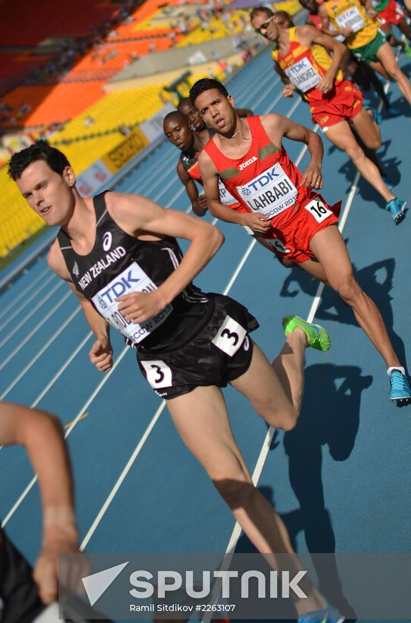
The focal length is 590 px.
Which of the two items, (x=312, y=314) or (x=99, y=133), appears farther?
(x=99, y=133)

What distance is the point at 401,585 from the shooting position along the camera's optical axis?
9.14 ft

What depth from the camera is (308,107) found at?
1282 cm

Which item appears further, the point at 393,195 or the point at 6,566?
the point at 393,195

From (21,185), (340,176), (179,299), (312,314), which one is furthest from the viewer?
(340,176)

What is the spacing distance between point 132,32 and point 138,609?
37.1 metres

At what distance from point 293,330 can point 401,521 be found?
4.39 ft

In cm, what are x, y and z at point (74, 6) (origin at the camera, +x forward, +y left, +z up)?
(4024, 903, 2098)

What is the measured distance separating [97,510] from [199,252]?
3156 millimetres

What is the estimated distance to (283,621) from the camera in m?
3.03

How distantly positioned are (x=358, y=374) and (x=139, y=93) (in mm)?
27688

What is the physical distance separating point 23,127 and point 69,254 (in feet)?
103

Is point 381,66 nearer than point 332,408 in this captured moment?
No

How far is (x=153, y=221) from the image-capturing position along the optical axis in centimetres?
265

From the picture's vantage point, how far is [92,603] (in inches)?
141

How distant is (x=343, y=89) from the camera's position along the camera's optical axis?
20.1ft

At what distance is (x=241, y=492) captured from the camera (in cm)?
267

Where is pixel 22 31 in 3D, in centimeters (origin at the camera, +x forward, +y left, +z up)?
(3901, 1220, 1867)

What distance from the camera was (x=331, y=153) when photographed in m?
9.35

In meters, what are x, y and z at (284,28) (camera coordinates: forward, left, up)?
(6.02, -0.81, 2.91)

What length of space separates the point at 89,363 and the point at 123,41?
31772 millimetres

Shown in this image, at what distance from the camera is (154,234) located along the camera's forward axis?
2765 millimetres

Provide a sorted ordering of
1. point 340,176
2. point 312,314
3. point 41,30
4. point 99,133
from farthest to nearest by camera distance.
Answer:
point 41,30, point 99,133, point 340,176, point 312,314
